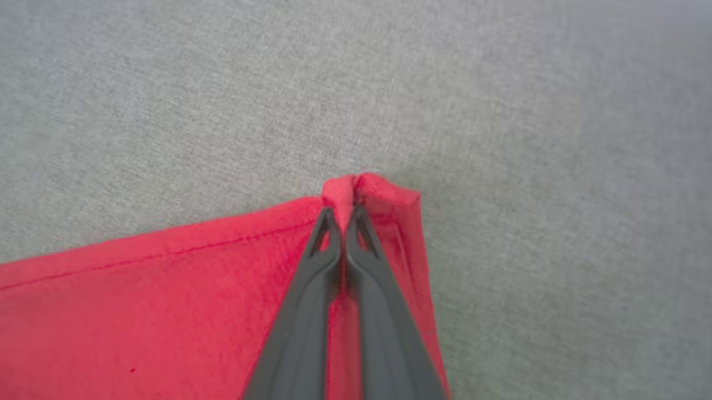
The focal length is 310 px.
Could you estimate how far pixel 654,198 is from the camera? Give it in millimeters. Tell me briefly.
Estimated at 149 mm.
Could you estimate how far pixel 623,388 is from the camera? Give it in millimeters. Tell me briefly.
Estimated at 134 mm.
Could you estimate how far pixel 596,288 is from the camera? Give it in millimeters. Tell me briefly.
Estimated at 140 mm.
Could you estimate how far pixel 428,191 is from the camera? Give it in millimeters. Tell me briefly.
Estimated at 146 mm.
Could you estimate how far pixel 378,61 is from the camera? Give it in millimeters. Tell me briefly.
Estimated at 159 mm.
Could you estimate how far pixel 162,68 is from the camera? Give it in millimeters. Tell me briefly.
Estimated at 157 mm.
